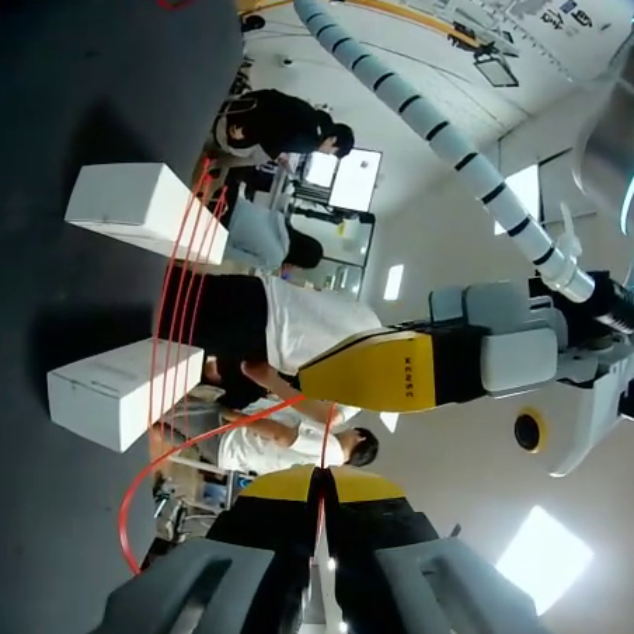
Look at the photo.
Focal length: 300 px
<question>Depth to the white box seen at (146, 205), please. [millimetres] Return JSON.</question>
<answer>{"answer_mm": 201}</answer>
